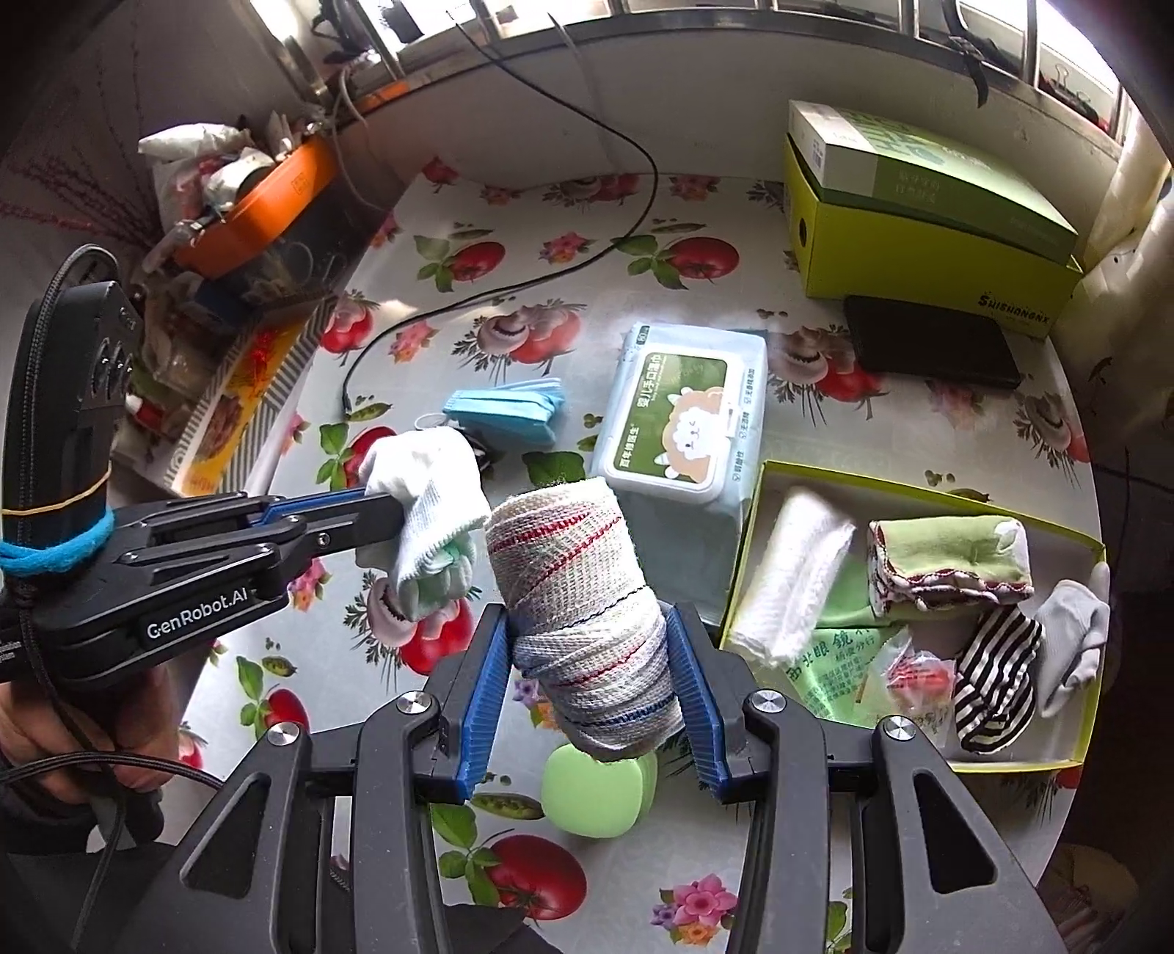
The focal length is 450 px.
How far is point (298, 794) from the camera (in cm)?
5.2
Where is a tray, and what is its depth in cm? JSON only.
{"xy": [913, 496], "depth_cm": 21.1}
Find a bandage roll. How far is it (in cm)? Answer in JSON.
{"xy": [587, 624], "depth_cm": 10.7}
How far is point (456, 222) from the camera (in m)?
0.47
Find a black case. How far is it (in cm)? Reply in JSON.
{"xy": [928, 340], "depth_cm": 26.6}
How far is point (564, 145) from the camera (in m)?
0.41
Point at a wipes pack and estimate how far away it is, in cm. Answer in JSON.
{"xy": [678, 422], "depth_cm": 22.7}
